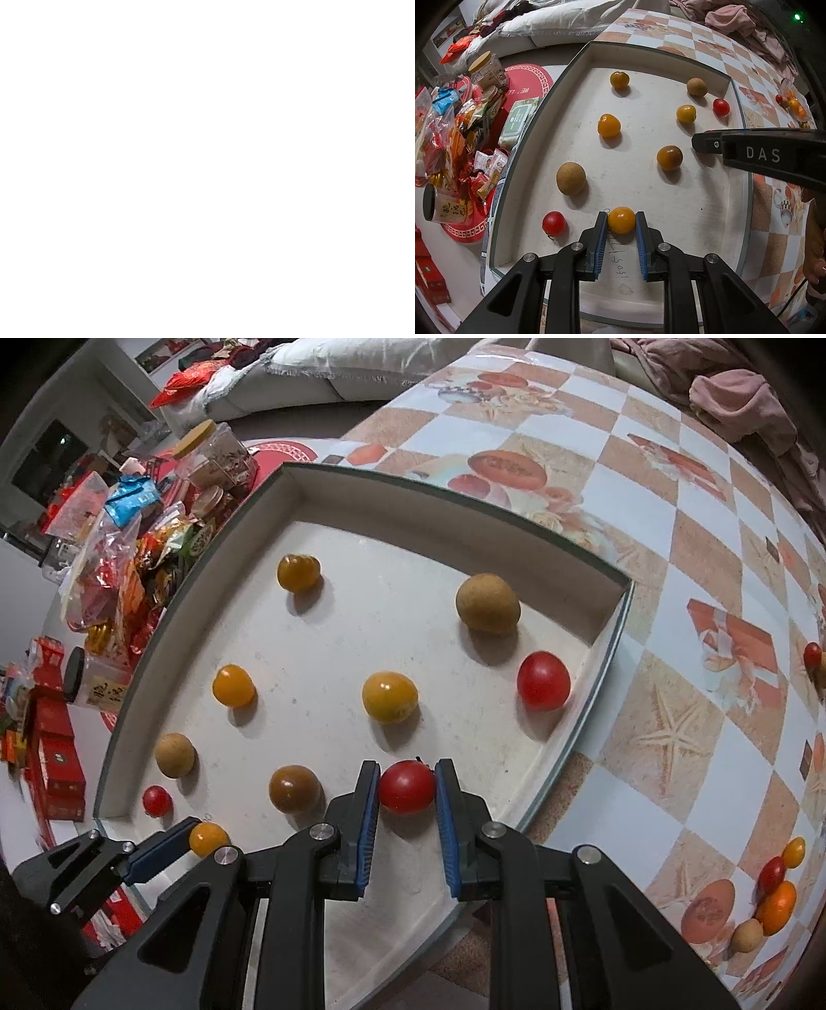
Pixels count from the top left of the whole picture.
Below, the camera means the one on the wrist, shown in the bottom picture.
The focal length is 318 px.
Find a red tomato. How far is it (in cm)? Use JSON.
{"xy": [407, 786], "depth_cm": 11.0}
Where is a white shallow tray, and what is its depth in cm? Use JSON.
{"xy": [330, 626], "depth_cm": 15.5}
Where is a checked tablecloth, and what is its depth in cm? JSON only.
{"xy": [671, 596], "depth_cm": 12.3}
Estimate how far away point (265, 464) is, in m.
0.53
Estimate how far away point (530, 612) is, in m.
0.14
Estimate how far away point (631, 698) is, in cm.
12.0
